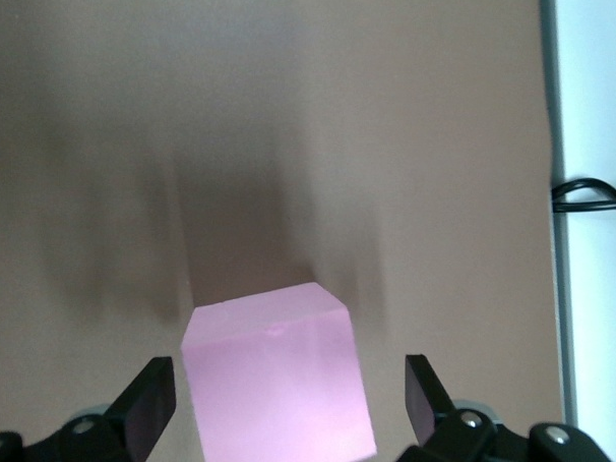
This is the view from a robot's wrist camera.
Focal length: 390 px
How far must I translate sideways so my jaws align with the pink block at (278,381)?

Looks like 3 millimetres to the left.

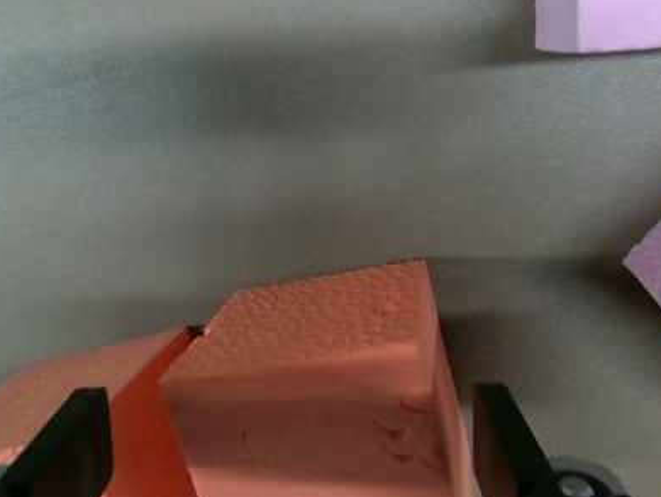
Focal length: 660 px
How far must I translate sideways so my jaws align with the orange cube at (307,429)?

Looks like 4 millimetres to the right.

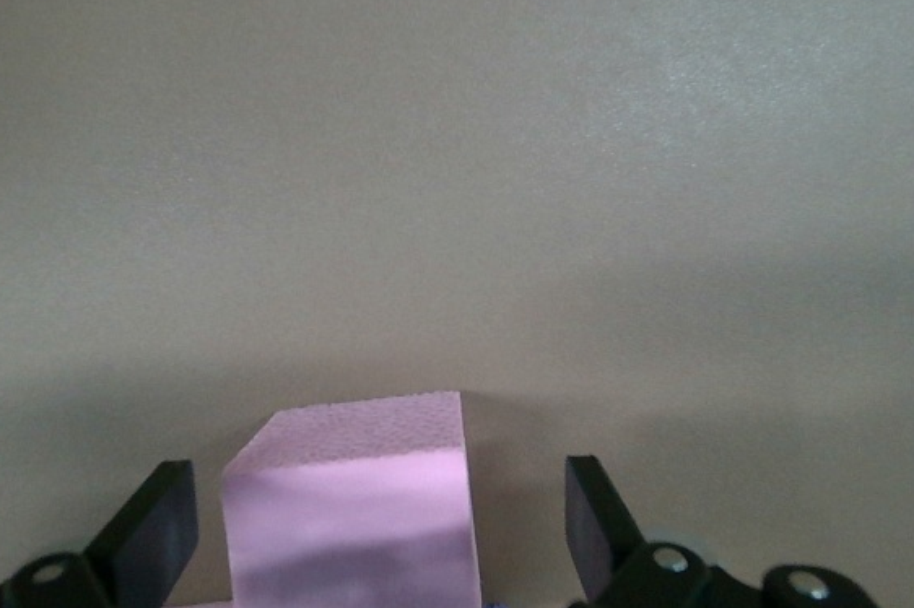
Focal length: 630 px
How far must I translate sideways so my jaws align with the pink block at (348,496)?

Looks like 7 millimetres to the left.

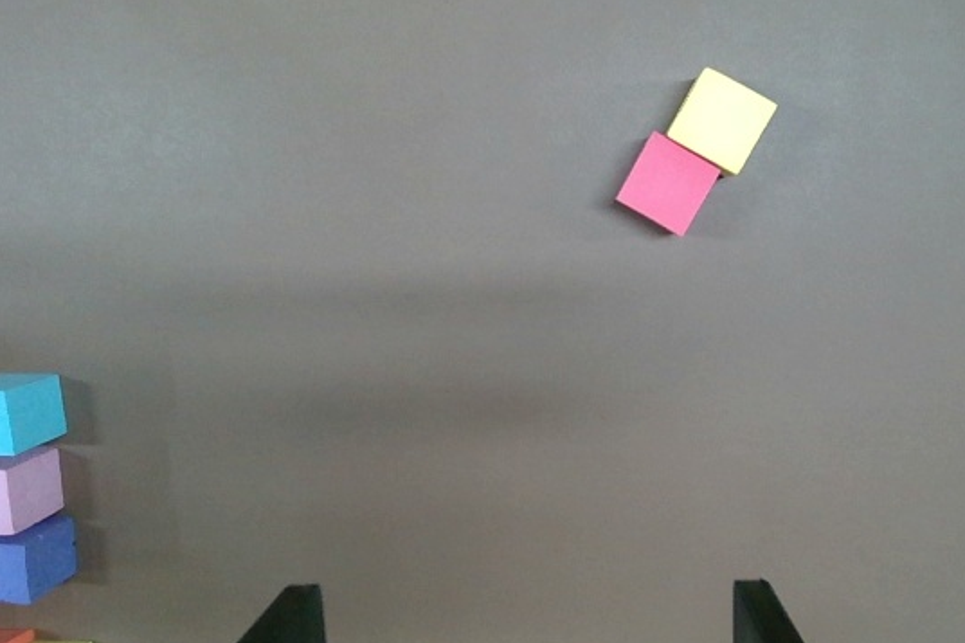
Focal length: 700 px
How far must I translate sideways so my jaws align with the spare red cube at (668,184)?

Looks like 85 millimetres to the right.

